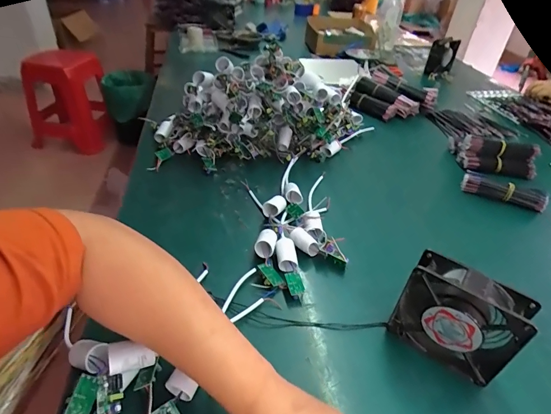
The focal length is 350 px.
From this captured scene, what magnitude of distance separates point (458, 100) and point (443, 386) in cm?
149.1

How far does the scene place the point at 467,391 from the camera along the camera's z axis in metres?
0.400

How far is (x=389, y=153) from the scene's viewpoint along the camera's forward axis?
2.833 feet

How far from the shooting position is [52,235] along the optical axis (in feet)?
0.948

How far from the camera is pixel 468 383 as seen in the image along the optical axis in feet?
1.330

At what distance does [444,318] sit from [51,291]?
15.05 inches

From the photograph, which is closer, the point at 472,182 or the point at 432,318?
the point at 432,318

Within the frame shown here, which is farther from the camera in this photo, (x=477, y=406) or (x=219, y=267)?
(x=219, y=267)

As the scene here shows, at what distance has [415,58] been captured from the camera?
173.9 centimetres

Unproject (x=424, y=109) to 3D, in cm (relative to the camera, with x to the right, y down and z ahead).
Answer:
(45.9, -30.2, 109.1)

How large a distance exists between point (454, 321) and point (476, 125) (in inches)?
31.95

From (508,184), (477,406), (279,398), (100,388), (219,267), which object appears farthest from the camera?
(508,184)

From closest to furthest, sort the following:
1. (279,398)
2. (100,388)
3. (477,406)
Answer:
1. (279,398)
2. (100,388)
3. (477,406)

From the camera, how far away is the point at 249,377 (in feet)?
0.967

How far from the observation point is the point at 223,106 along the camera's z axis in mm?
723

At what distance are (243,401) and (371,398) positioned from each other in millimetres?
169

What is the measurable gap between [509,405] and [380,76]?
103.3cm

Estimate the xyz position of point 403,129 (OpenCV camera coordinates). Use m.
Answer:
(0.366, -0.222, 1.011)

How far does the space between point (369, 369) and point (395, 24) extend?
70.28 inches

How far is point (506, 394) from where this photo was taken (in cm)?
39.7

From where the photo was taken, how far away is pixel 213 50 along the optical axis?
1.754m

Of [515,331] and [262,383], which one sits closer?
[262,383]

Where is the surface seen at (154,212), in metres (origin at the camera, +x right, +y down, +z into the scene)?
(-0.213, 0.010, 0.620)
